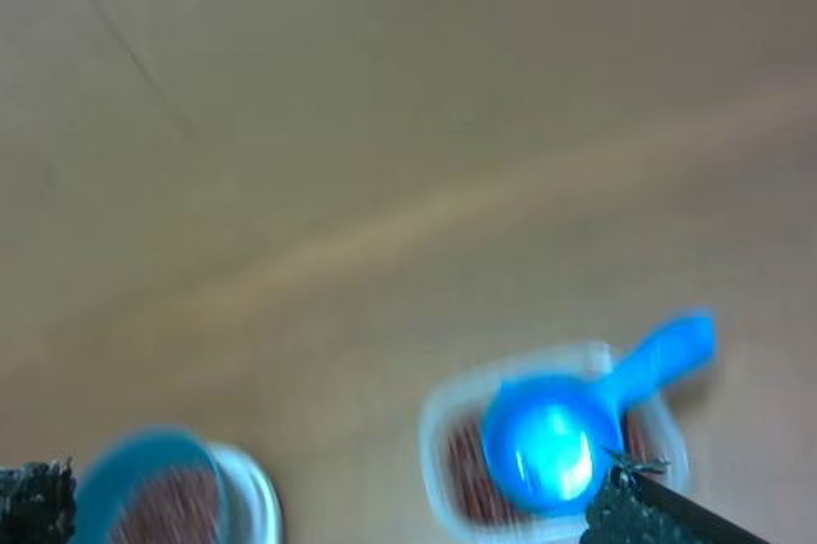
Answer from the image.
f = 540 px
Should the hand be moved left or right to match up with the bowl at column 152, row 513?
left

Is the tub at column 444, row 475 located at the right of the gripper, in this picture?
Yep.

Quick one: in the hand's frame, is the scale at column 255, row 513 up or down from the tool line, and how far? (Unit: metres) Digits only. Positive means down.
0.279

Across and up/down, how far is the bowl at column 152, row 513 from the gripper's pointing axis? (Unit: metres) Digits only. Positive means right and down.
-0.164, 0.297

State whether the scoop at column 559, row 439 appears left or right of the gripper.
right

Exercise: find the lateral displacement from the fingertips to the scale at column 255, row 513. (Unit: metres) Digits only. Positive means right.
-0.071

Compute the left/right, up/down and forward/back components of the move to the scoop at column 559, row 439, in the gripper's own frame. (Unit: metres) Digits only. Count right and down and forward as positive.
0.160, 0.186, 0.240

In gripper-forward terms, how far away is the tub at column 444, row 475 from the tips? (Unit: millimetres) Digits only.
228

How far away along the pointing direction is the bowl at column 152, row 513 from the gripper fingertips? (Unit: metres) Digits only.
0.273

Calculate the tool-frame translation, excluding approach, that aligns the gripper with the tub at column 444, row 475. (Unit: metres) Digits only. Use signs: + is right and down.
0.075, 0.209

